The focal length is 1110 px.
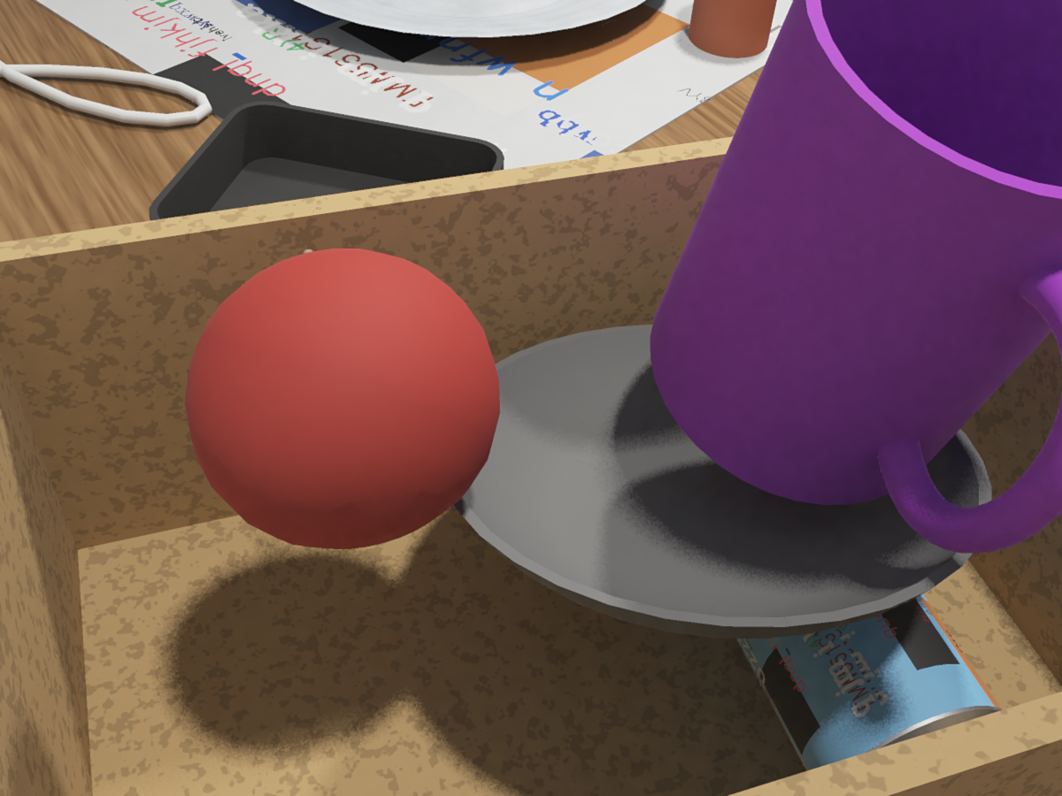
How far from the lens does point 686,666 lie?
1.128ft

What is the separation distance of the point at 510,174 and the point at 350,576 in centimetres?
13.9

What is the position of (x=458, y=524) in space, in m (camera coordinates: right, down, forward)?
(-0.024, 0.043, 0.379)

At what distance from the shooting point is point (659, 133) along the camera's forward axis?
0.566m

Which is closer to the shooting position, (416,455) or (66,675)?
(416,455)

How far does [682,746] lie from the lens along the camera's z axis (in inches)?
12.78

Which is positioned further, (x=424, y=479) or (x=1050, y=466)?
(x=424, y=479)

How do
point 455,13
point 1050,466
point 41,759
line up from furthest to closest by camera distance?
point 455,13 → point 41,759 → point 1050,466

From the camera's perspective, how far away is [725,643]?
350mm

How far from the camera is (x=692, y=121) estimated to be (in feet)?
1.890

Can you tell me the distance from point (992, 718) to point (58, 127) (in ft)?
1.640

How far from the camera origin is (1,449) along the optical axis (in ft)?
0.911

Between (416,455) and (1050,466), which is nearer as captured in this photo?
(1050,466)

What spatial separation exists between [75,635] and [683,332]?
0.200 metres

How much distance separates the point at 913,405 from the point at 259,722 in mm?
203

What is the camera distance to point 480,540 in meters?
0.374

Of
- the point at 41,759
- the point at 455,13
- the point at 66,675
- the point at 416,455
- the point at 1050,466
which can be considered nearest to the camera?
the point at 1050,466

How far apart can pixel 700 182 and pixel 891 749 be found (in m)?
0.191

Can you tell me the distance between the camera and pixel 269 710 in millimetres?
326

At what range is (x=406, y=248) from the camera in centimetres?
32.1

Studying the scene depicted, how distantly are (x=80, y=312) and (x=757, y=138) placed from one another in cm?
18.5

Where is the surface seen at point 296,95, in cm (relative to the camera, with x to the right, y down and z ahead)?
(-12.0, -15.5, 57.2)

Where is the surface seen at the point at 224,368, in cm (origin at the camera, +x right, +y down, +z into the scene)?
(-6.3, -0.6, 22.9)
